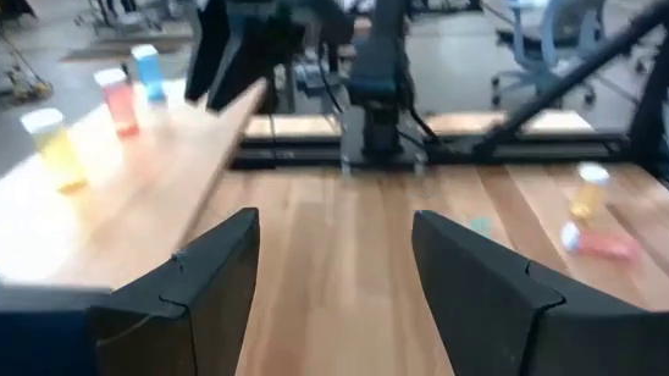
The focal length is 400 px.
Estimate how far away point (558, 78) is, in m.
0.512
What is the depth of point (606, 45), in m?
0.486
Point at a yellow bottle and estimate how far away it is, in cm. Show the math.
Position in the image: (593, 175)
Endpoints: (585, 217), (595, 163)
Size in pixels = √((595 - 585)² + (217 - 163)²) = 55 px
Real size ≈ 6.4 cm
Distance from the camera = focal length · real size / size in pixels = 400 · 6.4 / 55 = 46.5 cm
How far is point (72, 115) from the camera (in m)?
2.877
